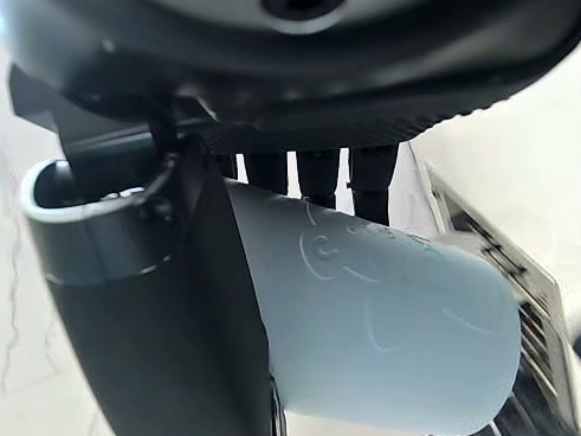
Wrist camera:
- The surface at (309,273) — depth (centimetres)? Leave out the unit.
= 9.5
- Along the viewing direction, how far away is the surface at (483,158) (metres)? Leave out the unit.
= 0.414
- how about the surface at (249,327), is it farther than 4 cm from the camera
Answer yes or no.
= Yes
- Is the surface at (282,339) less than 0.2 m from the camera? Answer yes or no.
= Yes
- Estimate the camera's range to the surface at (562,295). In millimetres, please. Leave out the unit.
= 349
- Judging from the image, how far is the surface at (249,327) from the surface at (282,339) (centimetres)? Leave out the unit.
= 1.6
